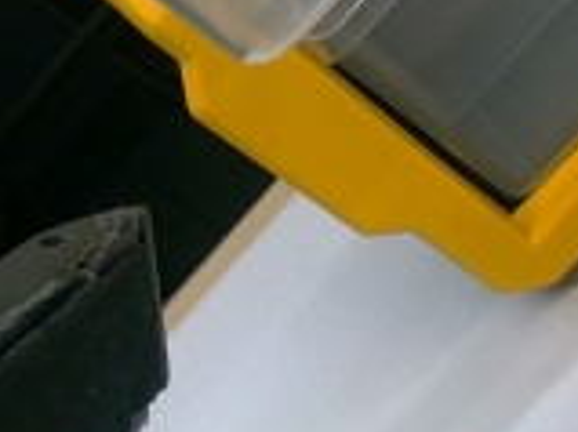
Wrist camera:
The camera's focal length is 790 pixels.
> distance from pixel (528, 422) to the organizer at pixel (576, 96) (inches)? A rough figure will do. Write numbers in words.
Three inches
> i need the depth for the organizer at pixel (576, 96)
Report lengths in inches. A rough figure will do. Write numbers in words.
Eight inches
> In three-dimensional space, how far apart are pixel (132, 128) and pixel (419, 81) (inches)? A rough figure will do. Write numbers in words.
Forty-one inches
> How much is the distance from pixel (358, 136) to pixel (478, 321) (inches)? A rough figure will do. Write numbers in words.
Four inches
> Which is nearer to us in this shot, pixel (132, 128) or pixel (528, 422)?
Pixel (528, 422)
> As seen in the photo, which lies farther from the camera: pixel (503, 245) or pixel (478, 321)?
Pixel (478, 321)
> how far away is pixel (358, 136) from the camera in this shot
Report lengths in inches. A rough figure will do. Write numbers in words.
Seven inches
> What's the camera depth reading for pixel (419, 81) (inches)? A rough figure will do. Write numbers in words.
Seven inches
